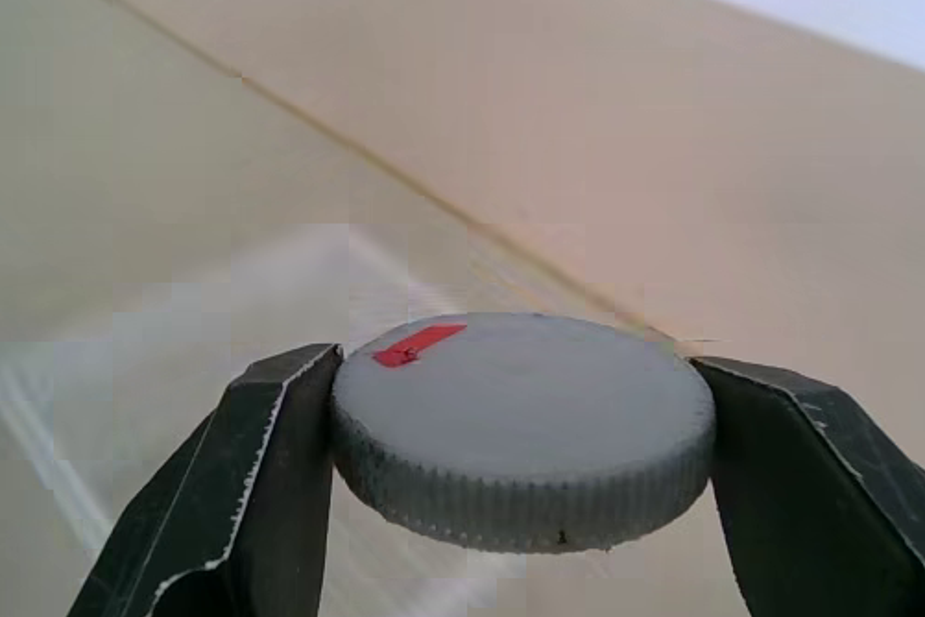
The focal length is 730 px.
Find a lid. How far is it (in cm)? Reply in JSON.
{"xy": [523, 423], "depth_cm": 8.5}
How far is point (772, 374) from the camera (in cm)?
8.9
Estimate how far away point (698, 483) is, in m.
0.082
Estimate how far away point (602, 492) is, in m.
0.075
